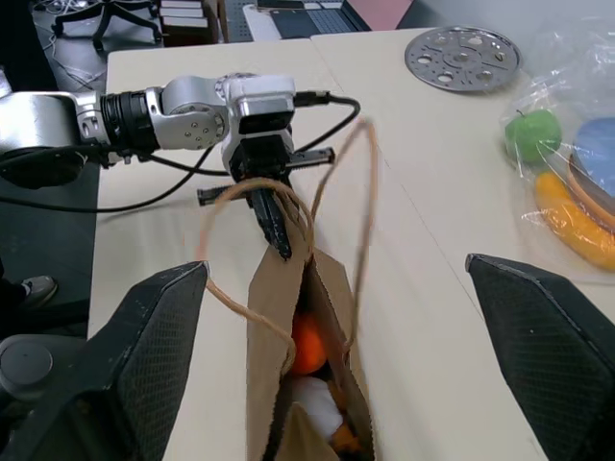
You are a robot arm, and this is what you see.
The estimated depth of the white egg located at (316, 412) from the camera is 0.31 m.
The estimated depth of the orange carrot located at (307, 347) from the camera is 0.31 m.
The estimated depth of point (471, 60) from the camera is 0.69 m.
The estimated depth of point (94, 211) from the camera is 0.44 m.
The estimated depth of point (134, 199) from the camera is 0.46 m.
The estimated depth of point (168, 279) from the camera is 0.08 m.
